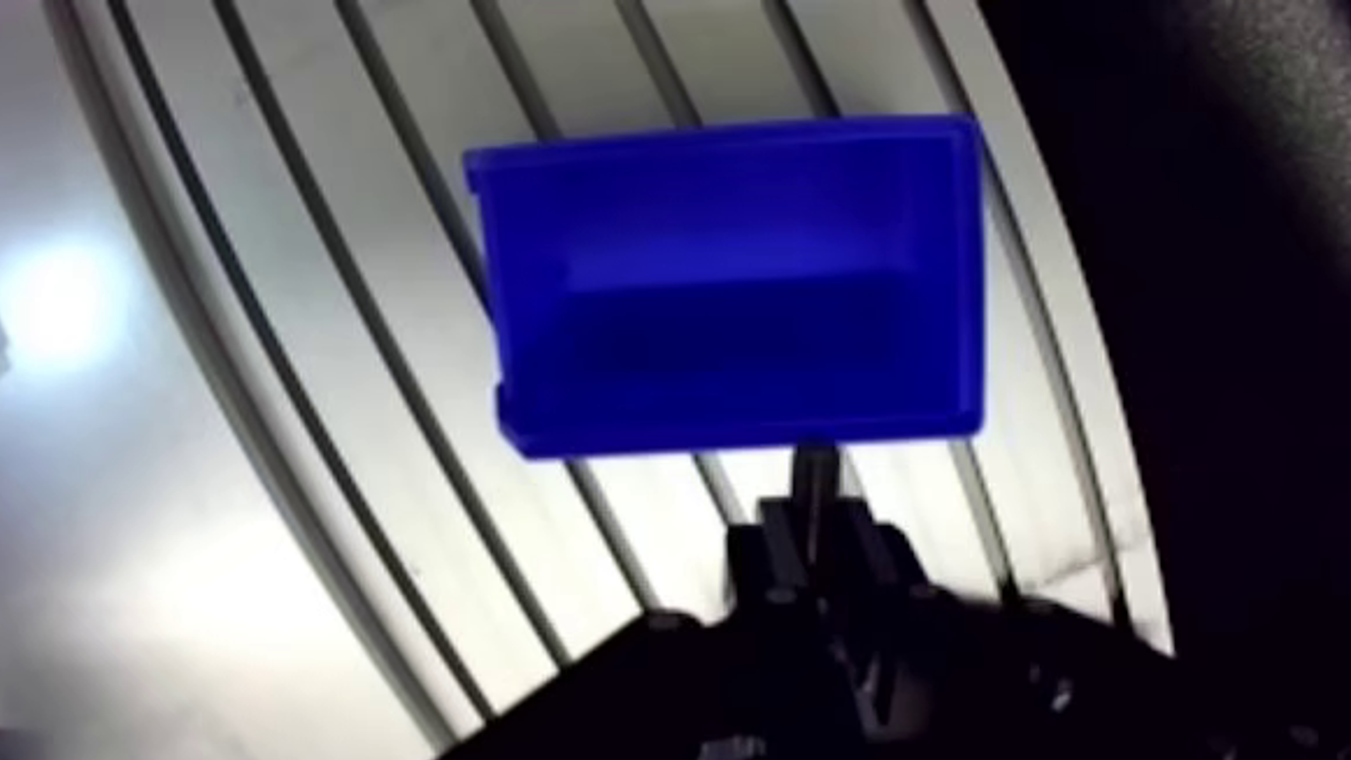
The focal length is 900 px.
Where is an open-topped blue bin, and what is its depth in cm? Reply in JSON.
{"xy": [731, 280], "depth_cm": 33.9}
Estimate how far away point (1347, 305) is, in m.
1.20
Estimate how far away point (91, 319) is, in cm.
35.1
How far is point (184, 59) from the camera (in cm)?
32.3
